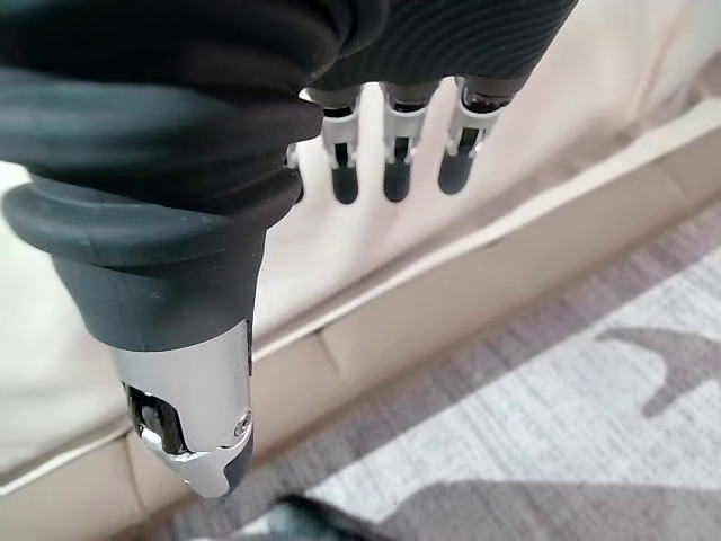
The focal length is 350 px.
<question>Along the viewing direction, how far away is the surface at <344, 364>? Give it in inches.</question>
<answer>It's about 16.0in away.</answer>
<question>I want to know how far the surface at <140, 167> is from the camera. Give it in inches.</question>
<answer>Estimated at 2.0in.</answer>
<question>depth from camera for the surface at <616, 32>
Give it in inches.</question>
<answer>The surface at <616, 32> sits about 14.0in away.</answer>
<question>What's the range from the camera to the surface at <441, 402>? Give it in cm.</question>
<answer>Somewhere near 60.8cm.</answer>
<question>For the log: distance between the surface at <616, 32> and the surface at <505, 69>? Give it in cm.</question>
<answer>roughly 39.0cm</answer>
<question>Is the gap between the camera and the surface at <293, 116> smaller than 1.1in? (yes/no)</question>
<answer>No</answer>
